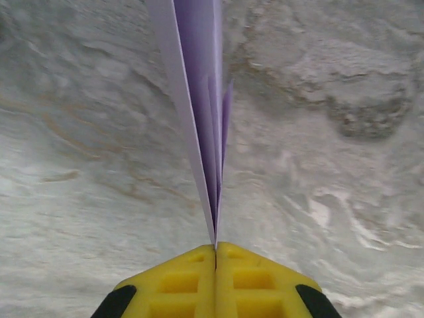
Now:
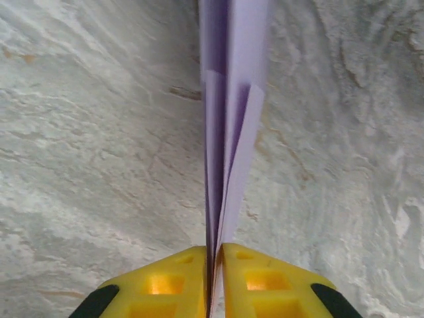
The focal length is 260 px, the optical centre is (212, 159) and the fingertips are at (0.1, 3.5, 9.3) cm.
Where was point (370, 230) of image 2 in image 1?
[284, 229]
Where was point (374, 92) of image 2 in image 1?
[232, 117]
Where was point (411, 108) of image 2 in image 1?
[279, 115]
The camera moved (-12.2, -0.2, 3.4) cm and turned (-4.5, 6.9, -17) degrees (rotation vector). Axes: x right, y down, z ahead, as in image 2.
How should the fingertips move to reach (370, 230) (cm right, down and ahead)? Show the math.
Match in image 1: (284, 229)
Lens distortion: small
Without the rotation = (284, 229) rotated by (4.5, -6.9, 17) degrees = (231, 219)
Shift in x = 231 − 370 = -139 px
Pixels from centre = 231 − 212 = 19 px
Depth = (focal length × move right − pixels from centre × move ahead) / shift = (260 × (-12.2) − 19 × 3.4) / (-139) = (-3172 − 64.6) / (-139) = -3236.6 / (-139) = 23.3 cm
Right of the camera = (x − centre x) × depth / focal length = (370 − 212) × 23.3 / 260 = 14.2 cm
Down from the camera = (y − centre y) × depth / focal length = (230 − 159) × 23.3 / 260 = 6.4 cm
Offset = (right, down, depth) − fingertips = (14.2, 6.4, 23.3) − (0.1, 3.5, 9.3) = (14.1, 2.9, 14.0) cm
Between the fingers? no
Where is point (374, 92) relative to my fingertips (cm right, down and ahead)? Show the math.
Match in image 1: (232, 117)
Lens distortion: small
Without the rotation = (232, 117) rotated by (4.5, -6.9, 17) degrees = (216, 99)
Shift in x = 216 − 374 = -158 px
Pixels from centre = 216 − 212 = 4 px
Depth = (focal length × move right − pixels from centre × move ahead) / shift = (260 × (-12.2) − 4 × 3.4) / (-158) = (-3172 − 13.6) / (-158) = -3185.6 / (-158) = 20.2 cm
Right of the camera ≈ 12.8 cm
Down from the camera ≈ -5.2 cm
Offset = (right, down, depth) − fingertips = (12.8, -5.2, 20.2) − (0.1, 3.5, 9.3) = (12.7, -8.7, 10.9) cm
Between the fingers? no
